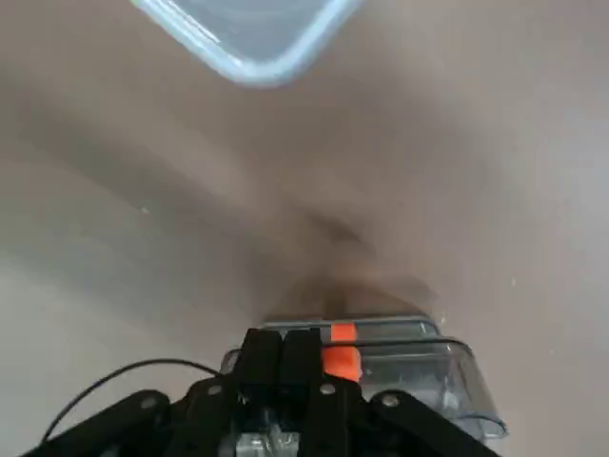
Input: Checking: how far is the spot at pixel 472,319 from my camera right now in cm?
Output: About 24.8 centimeters.
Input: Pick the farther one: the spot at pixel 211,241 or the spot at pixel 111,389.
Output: The spot at pixel 111,389.
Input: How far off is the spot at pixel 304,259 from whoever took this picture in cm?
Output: About 22.6 centimeters.
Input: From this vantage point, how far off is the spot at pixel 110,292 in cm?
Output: About 25.1 centimeters.
